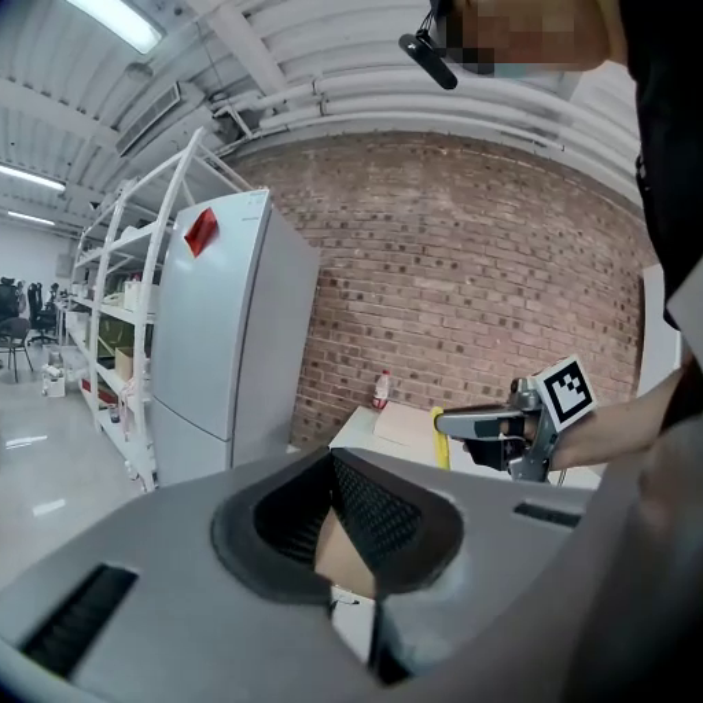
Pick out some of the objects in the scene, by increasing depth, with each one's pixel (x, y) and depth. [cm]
1. white refrigerator: [232, 320], 60.4 cm
2. white table: [359, 431], 78.3 cm
3. plastic bottle: [382, 390], 99.3 cm

